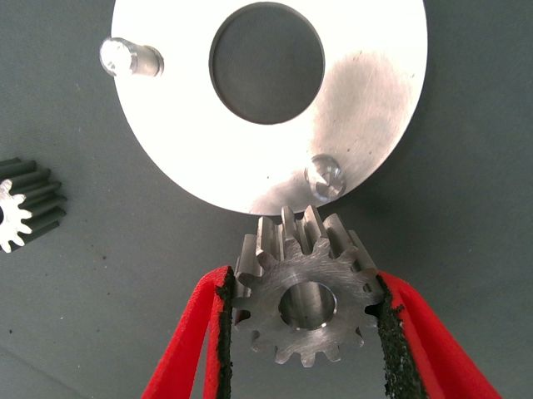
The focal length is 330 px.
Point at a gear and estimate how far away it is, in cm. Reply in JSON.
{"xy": [317, 278], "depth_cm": 8.5}
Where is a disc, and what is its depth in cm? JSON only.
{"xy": [241, 165], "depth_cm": 15.0}
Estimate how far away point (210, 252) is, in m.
0.171
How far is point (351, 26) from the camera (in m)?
0.132
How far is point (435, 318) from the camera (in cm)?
7.3
